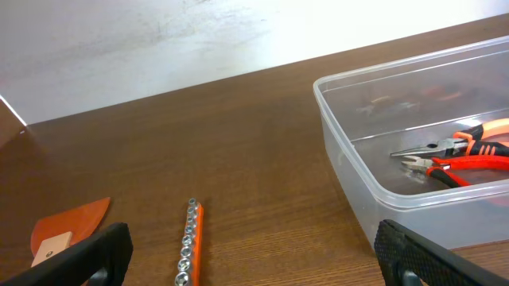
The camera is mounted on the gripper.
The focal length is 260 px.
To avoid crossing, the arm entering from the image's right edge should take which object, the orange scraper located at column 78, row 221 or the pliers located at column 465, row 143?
The pliers.
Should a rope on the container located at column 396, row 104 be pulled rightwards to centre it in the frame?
No.
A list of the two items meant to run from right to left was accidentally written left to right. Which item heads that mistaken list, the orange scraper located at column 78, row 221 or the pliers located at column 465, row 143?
The orange scraper.
